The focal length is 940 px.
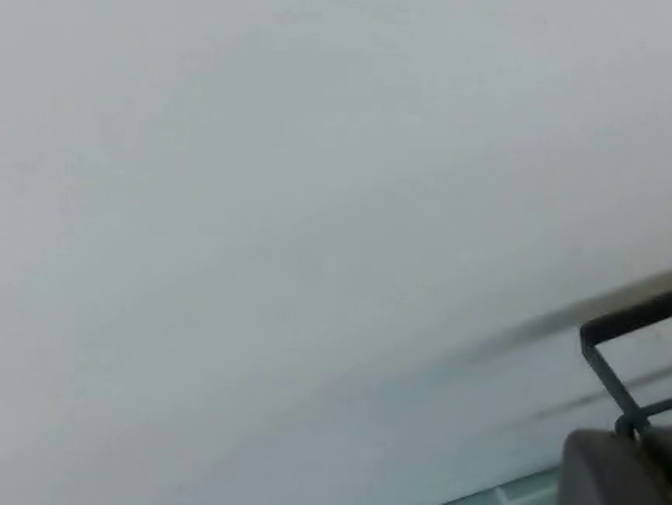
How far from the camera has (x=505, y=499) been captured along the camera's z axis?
17.76 inches

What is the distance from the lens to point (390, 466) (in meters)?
0.401

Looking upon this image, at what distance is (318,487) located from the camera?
1.299ft

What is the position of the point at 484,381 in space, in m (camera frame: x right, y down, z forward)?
(0.058, 0.050, 0.372)

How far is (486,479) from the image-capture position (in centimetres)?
43.5

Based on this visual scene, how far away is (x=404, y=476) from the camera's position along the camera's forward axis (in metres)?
0.410

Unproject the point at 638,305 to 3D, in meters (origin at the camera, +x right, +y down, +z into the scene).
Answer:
(0.112, 0.020, 0.362)

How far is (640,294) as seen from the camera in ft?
1.172

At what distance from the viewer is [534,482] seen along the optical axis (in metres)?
0.454

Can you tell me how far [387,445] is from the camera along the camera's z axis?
387 mm

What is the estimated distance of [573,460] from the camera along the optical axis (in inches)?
4.39
